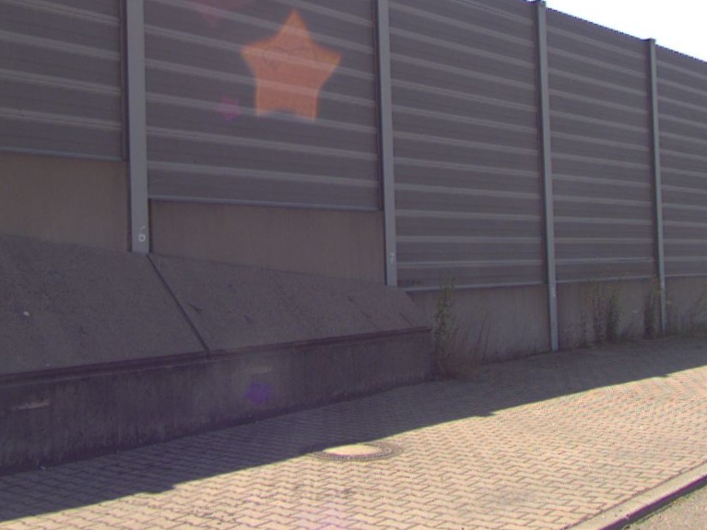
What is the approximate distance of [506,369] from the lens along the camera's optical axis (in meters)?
12.1

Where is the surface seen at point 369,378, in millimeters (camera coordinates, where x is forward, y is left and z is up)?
(10259, -151, -1202)

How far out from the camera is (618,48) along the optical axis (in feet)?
55.3

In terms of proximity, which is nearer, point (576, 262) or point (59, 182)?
point (59, 182)

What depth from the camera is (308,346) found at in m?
9.32

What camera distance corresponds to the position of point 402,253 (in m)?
12.1

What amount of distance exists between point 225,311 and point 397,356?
276 centimetres

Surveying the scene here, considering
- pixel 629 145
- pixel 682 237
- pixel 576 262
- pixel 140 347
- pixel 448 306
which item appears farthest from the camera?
pixel 682 237

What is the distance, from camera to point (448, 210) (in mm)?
12833

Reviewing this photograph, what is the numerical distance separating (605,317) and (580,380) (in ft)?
16.4

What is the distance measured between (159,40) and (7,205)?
248 centimetres

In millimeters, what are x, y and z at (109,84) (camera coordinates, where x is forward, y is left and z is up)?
(8521, 2341, 1669)

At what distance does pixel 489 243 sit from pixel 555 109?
2.91 meters

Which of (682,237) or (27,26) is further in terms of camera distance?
(682,237)

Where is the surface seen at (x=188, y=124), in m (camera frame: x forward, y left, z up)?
(9.27, 1.70, 1.39)

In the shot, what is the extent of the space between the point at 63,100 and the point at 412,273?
5.54 metres

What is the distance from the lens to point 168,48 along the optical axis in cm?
911

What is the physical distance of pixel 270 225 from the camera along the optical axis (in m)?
10.1

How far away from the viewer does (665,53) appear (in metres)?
18.3

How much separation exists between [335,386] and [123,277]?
2705mm

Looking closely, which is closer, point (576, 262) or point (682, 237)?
point (576, 262)

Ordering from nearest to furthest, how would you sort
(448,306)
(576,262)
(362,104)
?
(362,104) → (448,306) → (576,262)

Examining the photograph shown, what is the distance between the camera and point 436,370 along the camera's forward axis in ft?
37.7
